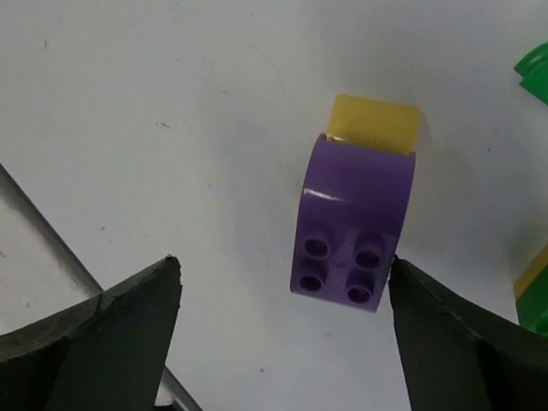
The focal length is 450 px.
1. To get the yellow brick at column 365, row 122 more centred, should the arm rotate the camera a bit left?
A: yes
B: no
B
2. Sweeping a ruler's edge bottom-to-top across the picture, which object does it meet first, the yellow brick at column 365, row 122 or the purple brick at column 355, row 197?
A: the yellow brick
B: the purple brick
B
